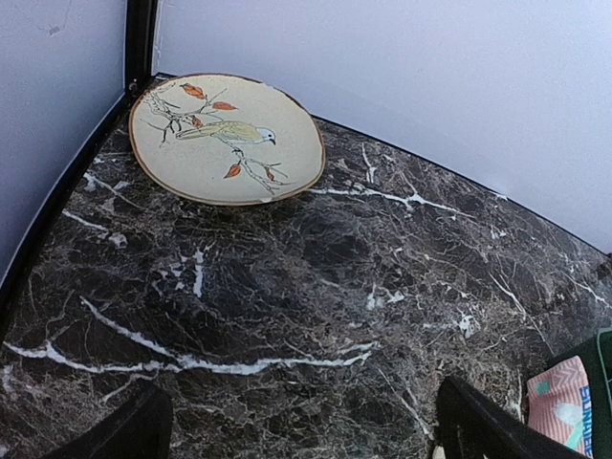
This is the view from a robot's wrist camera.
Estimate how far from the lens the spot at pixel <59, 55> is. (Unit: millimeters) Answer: around 215 mm
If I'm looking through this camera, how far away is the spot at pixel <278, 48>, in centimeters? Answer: around 35.4 cm
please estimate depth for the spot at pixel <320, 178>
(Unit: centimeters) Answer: around 34.5 cm
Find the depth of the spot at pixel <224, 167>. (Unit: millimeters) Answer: around 295 mm
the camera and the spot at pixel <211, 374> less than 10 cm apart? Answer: no
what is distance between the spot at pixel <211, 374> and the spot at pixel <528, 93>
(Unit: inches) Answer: around 19.6 in
